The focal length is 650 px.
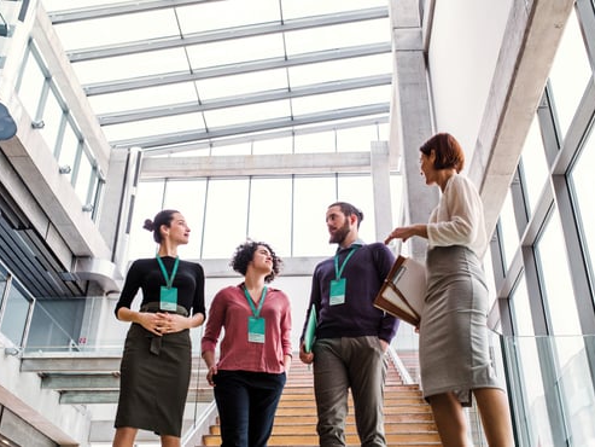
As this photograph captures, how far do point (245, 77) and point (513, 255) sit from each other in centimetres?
1189

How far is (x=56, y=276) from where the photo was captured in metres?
17.2

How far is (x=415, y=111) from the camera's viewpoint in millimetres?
12162

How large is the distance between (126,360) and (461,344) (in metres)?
1.81

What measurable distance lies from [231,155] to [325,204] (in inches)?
142

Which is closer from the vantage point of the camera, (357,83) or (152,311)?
(152,311)

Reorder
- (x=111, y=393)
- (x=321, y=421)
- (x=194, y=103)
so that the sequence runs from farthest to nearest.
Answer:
1. (x=194, y=103)
2. (x=111, y=393)
3. (x=321, y=421)

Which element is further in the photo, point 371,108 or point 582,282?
point 371,108

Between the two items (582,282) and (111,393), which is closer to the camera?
(582,282)

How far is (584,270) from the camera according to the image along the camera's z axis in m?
6.65

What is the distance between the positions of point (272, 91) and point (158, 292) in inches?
674

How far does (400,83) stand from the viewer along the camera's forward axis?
41.3ft

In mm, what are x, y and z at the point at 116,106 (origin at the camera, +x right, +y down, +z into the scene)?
(-5264, -3387, 18911)

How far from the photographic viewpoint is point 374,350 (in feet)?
11.8

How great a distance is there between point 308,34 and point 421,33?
5481mm

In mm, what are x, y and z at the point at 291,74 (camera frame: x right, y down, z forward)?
(-182, -4507, 19656)

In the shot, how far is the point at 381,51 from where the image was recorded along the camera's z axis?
746 inches

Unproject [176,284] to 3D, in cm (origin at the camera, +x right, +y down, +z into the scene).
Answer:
(-70, 36, 379)

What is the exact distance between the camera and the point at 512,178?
828cm

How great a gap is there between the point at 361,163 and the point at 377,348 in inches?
730

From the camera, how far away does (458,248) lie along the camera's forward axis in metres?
3.01

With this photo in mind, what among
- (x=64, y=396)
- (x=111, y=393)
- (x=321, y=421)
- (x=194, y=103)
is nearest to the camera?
(x=321, y=421)

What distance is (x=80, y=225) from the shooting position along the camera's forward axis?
1632 centimetres
